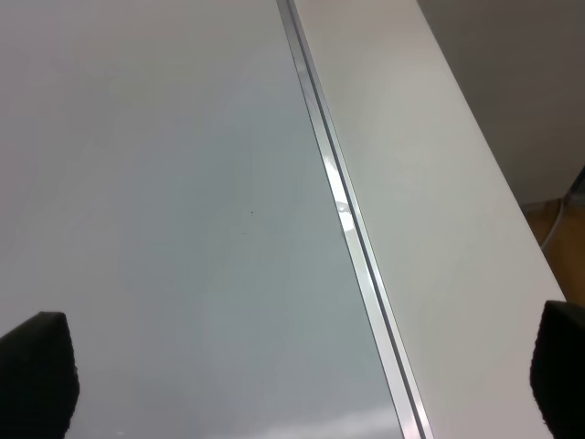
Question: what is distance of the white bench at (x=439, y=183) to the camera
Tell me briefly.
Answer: Close to 0.458 m.

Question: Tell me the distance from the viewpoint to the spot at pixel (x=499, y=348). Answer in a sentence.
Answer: The depth is 0.372 m.

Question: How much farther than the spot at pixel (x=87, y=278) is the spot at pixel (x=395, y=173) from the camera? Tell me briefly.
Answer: 0.072 m more distance.

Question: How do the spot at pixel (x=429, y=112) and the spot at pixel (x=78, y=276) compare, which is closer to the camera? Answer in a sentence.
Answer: The spot at pixel (x=78, y=276) is in front.

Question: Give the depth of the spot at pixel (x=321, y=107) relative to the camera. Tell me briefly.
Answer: Looks like 0.506 m.

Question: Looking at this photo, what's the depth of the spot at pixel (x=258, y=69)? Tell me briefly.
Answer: Depth: 0.538 m.

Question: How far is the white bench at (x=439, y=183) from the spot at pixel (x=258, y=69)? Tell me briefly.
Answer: Just about 0.208 m.

